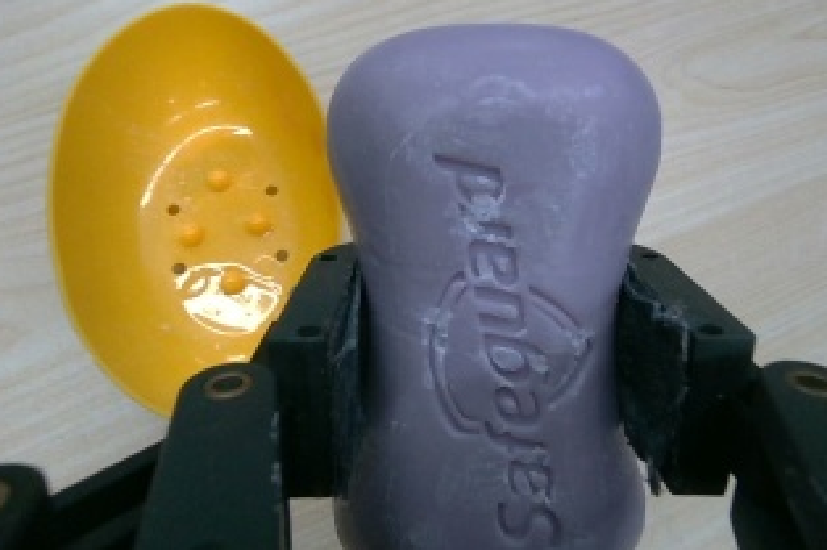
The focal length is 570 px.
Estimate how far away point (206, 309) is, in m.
0.18
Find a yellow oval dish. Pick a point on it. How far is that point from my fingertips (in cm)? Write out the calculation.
Where the fingertips would meet: at (489, 277), depth ≈ 11.2 cm
Yellow oval dish: at (193, 211), depth ≈ 18.5 cm
Ahead = object depth - fingertip depth = 18.5 - 11.2 = 7.3 cm
Right of the fingertips ≈ -8.9 cm
Down from the fingertips ≈ -1.7 cm
Distance = sqrt(ahead^2 + right^2 + down^2) = sqrt(7.3^2 + (-8.9)^2 + (-1.7)^2) = 11.6 cm
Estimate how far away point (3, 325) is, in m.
0.19
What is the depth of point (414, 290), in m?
0.07
